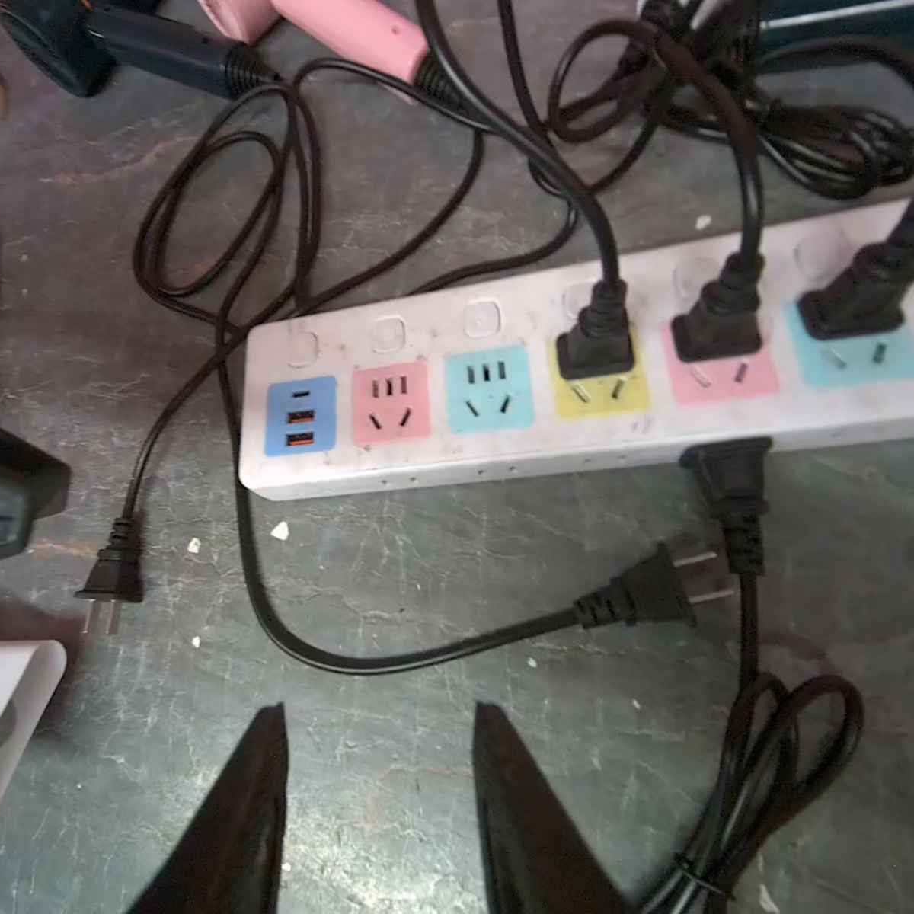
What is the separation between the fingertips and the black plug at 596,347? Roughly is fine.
roughly 6 in
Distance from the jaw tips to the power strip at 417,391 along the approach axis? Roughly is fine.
roughly 6 in
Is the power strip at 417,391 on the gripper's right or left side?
right
